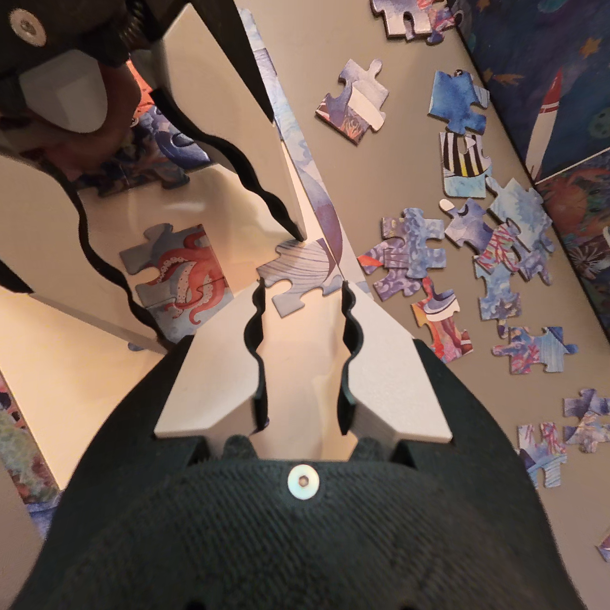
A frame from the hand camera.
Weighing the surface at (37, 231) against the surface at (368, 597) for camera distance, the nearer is the surface at (368, 597).
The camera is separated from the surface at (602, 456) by 199 millimeters.
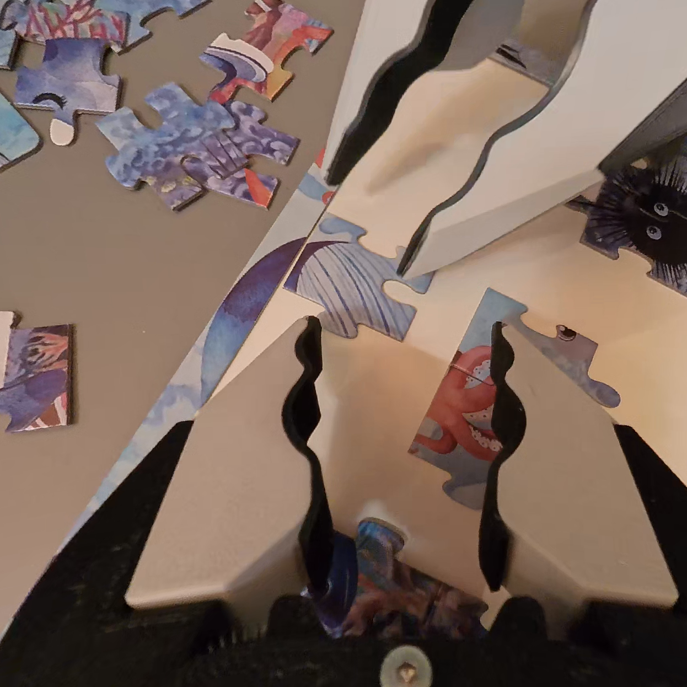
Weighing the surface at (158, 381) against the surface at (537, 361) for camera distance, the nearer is the surface at (537, 361).
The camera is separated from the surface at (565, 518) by 66 millimeters.
